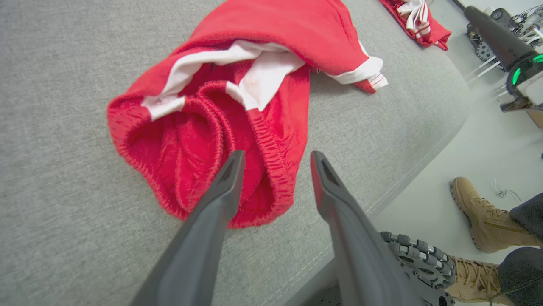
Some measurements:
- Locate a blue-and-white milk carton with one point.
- I don't see a blue-and-white milk carton.
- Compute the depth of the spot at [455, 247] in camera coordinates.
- ~68.7 cm
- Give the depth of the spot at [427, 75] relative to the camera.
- ~35.4 cm
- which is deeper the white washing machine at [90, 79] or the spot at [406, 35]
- I don't see any white washing machine in this image.
